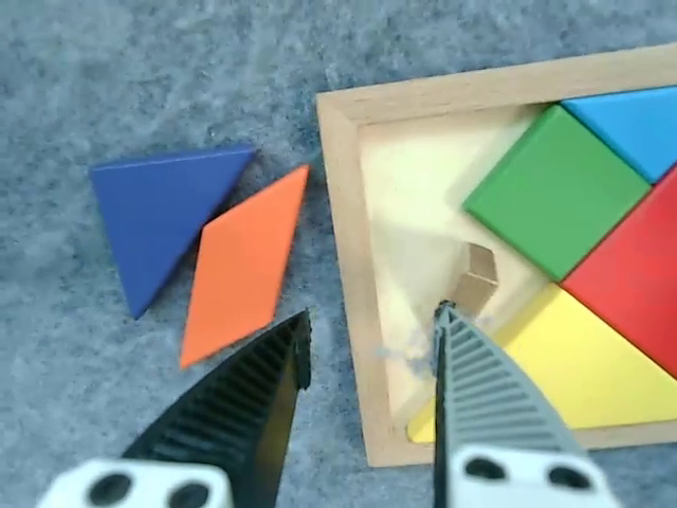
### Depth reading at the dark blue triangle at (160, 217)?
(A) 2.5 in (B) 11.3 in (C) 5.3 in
C

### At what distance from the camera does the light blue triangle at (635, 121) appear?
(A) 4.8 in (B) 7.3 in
A

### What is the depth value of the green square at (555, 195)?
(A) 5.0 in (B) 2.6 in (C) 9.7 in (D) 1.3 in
A

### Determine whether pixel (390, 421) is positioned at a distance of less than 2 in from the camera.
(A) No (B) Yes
A

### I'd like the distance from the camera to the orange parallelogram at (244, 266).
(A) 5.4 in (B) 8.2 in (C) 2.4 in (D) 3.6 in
A

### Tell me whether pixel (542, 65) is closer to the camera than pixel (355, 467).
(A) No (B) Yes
B

